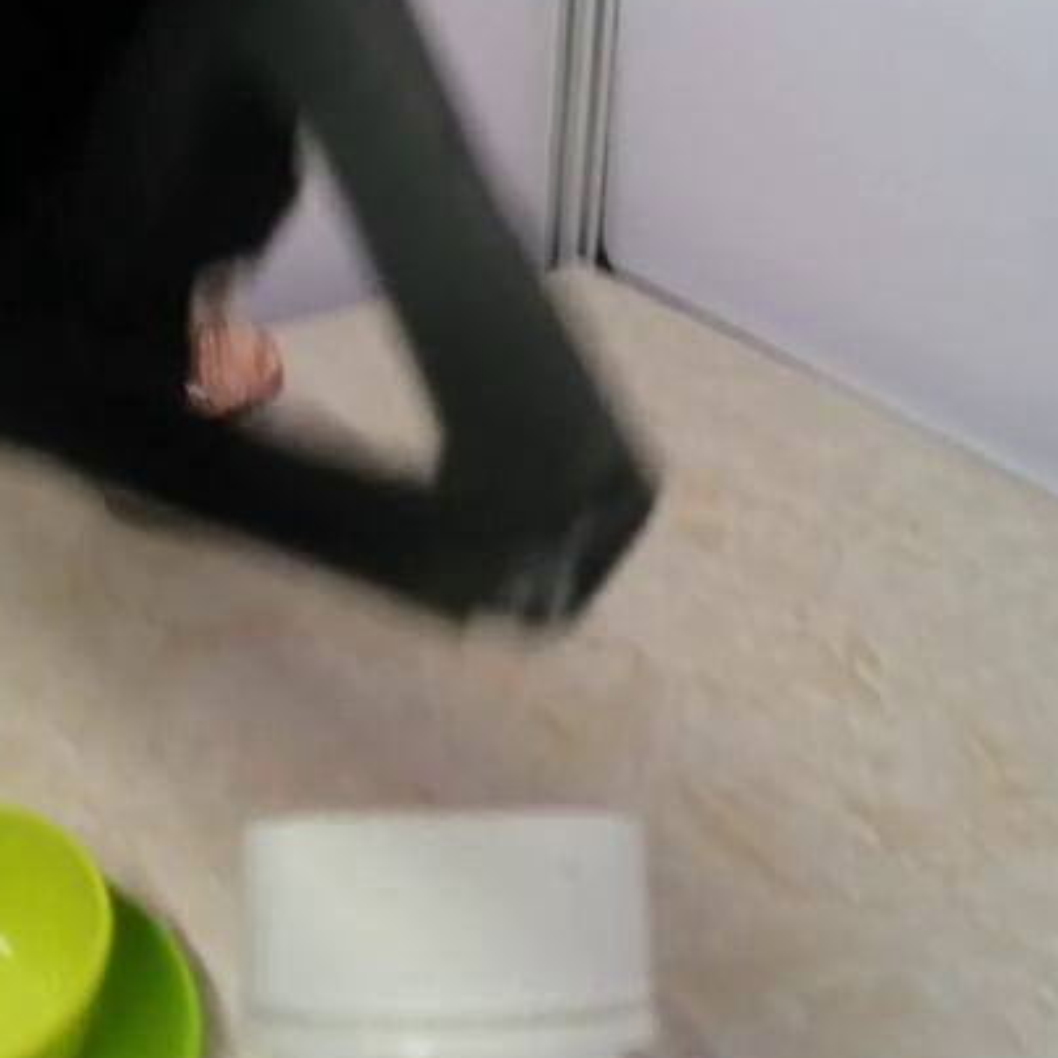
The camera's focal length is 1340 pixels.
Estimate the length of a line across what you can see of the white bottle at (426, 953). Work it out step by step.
Physical size ≈ 2.6 cm
Opposite edges: (244, 953), (648, 953)
Size in pixels = 648 − 244 = 404 px
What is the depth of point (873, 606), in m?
0.591
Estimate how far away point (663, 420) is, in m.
0.750
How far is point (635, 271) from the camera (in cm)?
100.0
